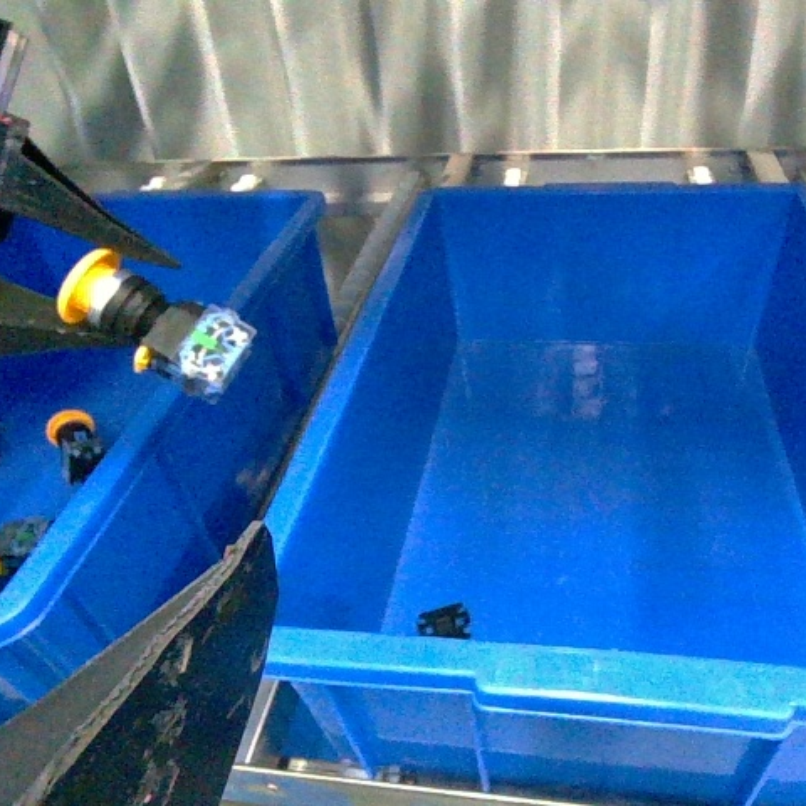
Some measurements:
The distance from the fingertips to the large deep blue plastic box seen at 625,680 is 183 mm.
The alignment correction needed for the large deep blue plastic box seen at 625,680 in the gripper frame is 44 mm right and 150 mm down.
